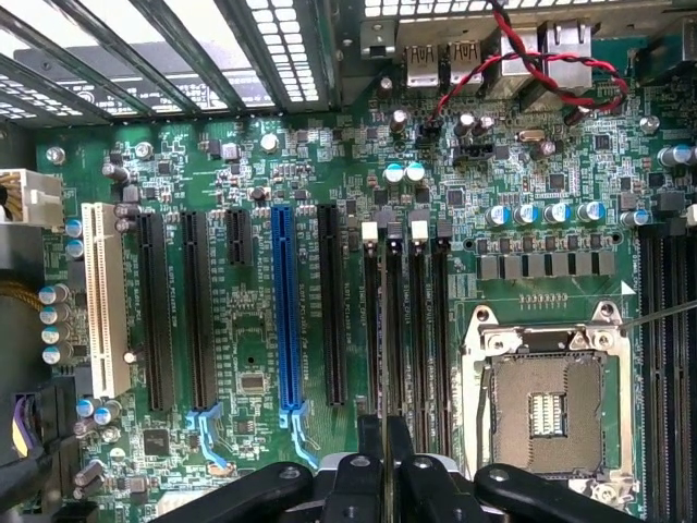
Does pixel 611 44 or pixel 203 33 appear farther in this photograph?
pixel 611 44

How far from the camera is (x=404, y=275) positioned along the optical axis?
0.194 m

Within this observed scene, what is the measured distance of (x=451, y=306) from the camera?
19.7 cm

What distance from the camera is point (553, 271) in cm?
18.9

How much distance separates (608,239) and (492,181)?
5.9cm

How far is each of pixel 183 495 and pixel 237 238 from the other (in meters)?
0.124

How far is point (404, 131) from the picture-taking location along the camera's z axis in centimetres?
19.4

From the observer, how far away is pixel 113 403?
0.655 ft

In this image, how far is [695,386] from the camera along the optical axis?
0.193 m

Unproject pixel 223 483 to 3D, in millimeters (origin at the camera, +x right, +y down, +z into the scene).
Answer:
(-59, 103, 202)

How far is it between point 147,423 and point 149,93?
0.486ft

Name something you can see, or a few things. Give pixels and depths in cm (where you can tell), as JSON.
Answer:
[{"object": "motherboard", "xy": [252, 196], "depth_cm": 19.6}, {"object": "CPU socket", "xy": [550, 404], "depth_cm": 19.5}, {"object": "ram", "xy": [383, 361]}]

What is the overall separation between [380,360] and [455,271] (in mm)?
53

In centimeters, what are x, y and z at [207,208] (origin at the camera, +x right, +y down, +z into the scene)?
(-6.5, -2.7, 19.8)

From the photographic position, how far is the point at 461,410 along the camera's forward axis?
0.197 metres

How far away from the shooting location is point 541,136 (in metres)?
0.190
